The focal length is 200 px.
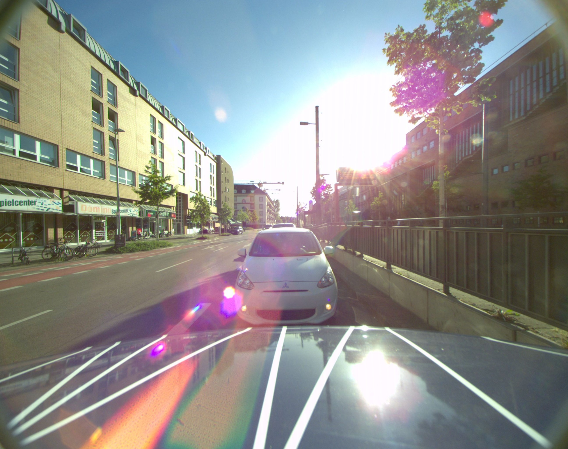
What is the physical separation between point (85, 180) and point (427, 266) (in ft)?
80.9

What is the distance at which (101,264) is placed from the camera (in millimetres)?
10030

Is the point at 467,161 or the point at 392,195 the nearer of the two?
the point at 467,161

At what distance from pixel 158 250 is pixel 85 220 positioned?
903 cm

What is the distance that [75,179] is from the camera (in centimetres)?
1651

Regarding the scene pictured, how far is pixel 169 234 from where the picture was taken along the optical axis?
3074 cm

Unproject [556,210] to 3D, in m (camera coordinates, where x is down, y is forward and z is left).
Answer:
(-1.63, 19.89, -27.01)

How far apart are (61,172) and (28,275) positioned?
1192cm

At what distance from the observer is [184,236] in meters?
31.7

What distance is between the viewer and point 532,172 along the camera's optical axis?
858 inches

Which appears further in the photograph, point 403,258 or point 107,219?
point 107,219

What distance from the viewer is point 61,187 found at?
15475mm

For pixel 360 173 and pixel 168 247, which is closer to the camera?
pixel 360 173

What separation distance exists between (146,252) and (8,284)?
328 inches

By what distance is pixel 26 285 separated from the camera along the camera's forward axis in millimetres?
6525

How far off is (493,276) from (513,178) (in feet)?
110

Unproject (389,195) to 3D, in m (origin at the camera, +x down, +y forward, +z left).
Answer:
(-8.13, 52.16, -27.28)

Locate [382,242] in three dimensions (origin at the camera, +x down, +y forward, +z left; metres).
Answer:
(0.33, 4.12, -2.01)

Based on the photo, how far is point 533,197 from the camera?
61.8 feet

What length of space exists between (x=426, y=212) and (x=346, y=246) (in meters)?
46.9

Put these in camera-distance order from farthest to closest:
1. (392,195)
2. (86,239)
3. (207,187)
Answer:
(392,195), (207,187), (86,239)

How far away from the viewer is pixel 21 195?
13.8 meters

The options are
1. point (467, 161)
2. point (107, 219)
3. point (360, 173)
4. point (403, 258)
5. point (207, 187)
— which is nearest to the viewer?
point (403, 258)
